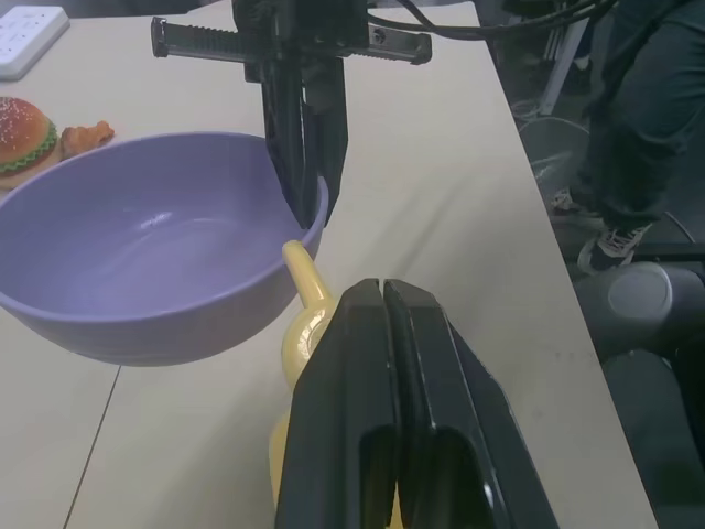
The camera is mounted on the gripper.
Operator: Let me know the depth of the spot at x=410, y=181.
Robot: The spot at x=410, y=181 sits about 44.1cm away.
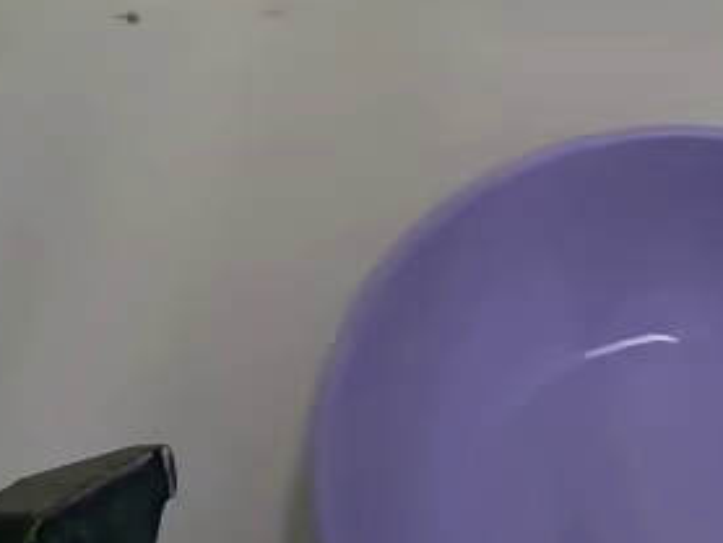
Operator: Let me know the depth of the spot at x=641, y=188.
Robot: The spot at x=641, y=188 sits about 19.6cm away.
